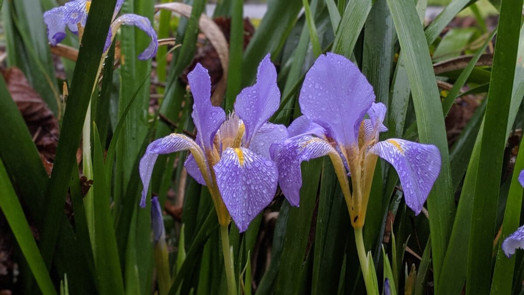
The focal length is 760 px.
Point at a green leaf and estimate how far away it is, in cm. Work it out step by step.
Location: (104, 227)
Opposite edges: (94, 124), (110, 292)
Size in the image = √((110 − 94)² + (292 − 124)²) = 169 px
Physical size ≈ 8.9 cm
Distance from the camera = focal length × physical size / size in the image = 760 × 8.9 / 169 = 40.0 cm
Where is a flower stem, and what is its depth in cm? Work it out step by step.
Location: (364, 262)
Opposite edges: (356, 227), (371, 293)
Size in the image = √((371 − 356)² + (293 − 227)²) = 68 px
Physical size ≈ 3.0 cm
Distance from the camera = focal length × physical size / size in the image = 760 × 3.0 / 68 = 33.5 cm
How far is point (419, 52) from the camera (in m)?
0.374
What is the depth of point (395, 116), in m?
0.404
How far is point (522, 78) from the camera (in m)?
0.377
